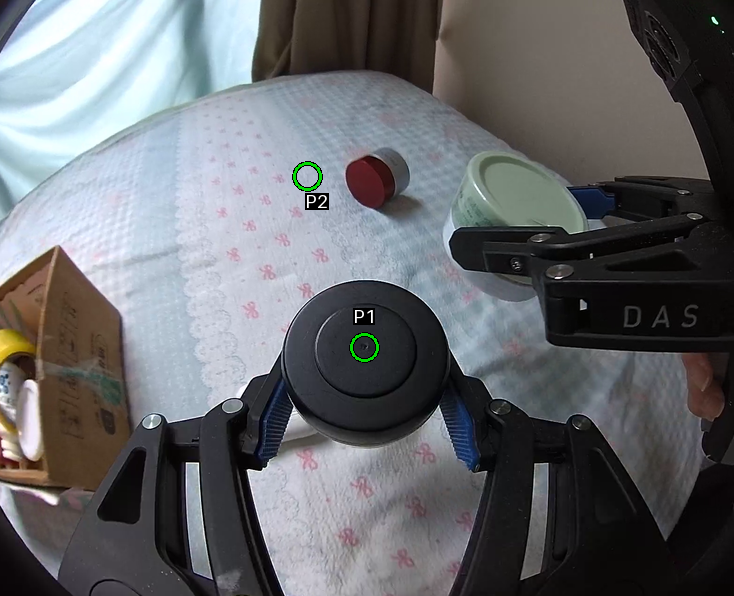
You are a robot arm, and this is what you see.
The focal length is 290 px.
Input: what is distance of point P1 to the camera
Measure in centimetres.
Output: 8.2
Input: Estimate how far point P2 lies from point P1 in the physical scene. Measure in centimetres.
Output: 27.1
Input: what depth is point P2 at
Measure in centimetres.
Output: 29.8
